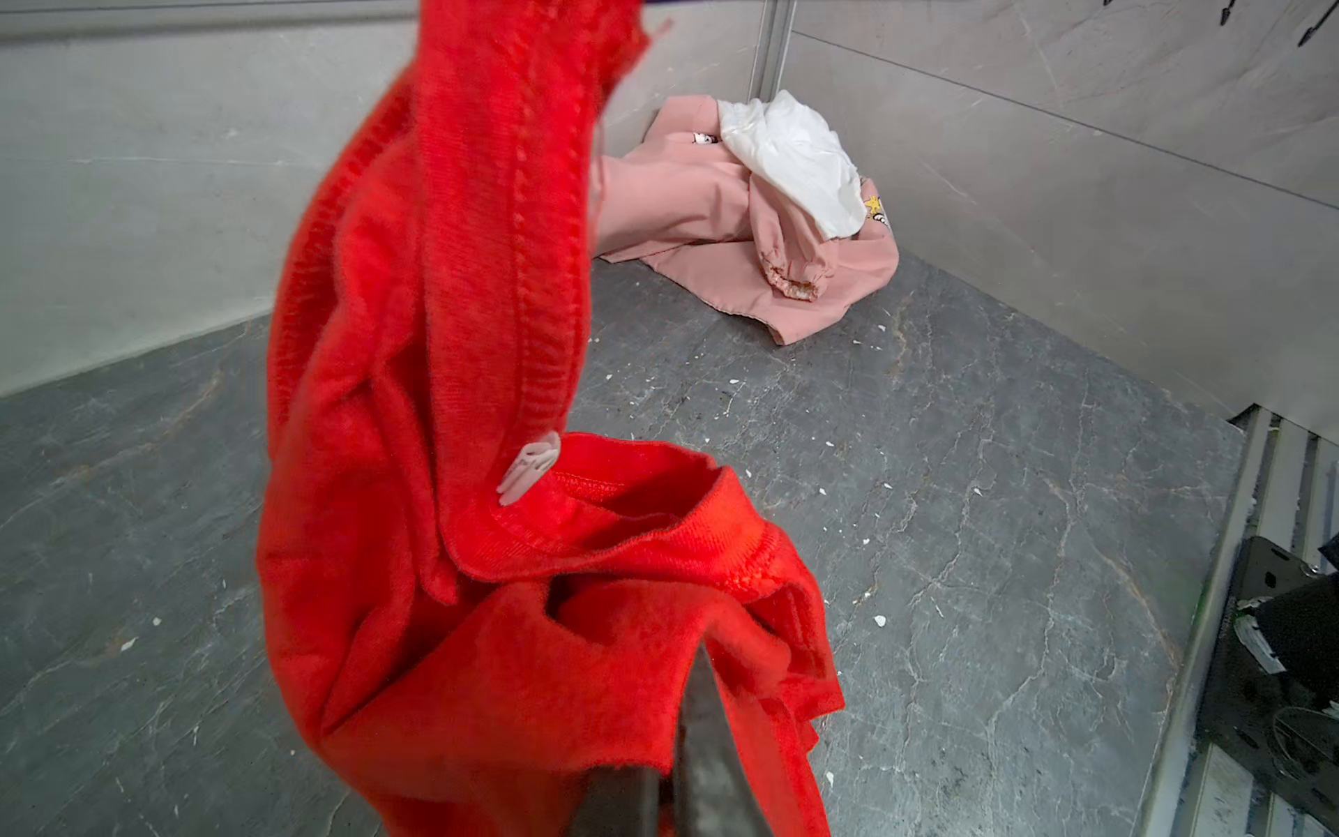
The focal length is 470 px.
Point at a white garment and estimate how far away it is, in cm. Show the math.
Location: (778, 134)
Edges: (742, 104), (865, 215)
Span in the image = sqrt((865 - 742)**2 + (215 - 104)**2) = 166 px
Real span ~ 22.4 cm
Distance = focal length * real span / span in the image = 470 * 22.4 / 166 = 63.4 cm
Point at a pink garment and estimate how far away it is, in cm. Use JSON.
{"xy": [694, 216], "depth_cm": 55.1}
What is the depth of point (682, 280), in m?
0.564
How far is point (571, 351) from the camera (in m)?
0.082
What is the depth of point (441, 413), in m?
0.085
